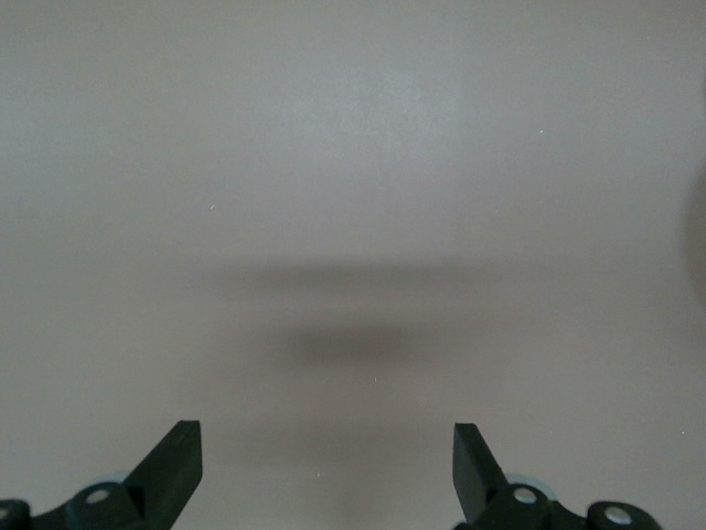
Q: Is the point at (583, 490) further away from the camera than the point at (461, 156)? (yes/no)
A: yes
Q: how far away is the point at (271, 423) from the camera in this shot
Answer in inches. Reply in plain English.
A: The point at (271, 423) lies at roughly 20.8 in from the camera.
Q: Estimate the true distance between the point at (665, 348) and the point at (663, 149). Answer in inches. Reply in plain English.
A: In the real scene, the point at (665, 348) and the point at (663, 149) are separated by 9.0 in, point to point.
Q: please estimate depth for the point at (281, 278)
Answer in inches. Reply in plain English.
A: The estimated depth of the point at (281, 278) from the camera is 19.4 in.
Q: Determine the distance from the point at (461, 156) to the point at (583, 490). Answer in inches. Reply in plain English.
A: The estimated distance from the point at (583, 490) to the point at (461, 156) is 17.6 in.
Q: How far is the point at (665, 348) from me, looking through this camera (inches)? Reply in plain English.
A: The point at (665, 348) lies at roughly 19.7 in from the camera.
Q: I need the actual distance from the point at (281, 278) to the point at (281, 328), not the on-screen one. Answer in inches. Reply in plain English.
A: Measured point to point, the point at (281, 278) and the point at (281, 328) are 2.3 in apart.
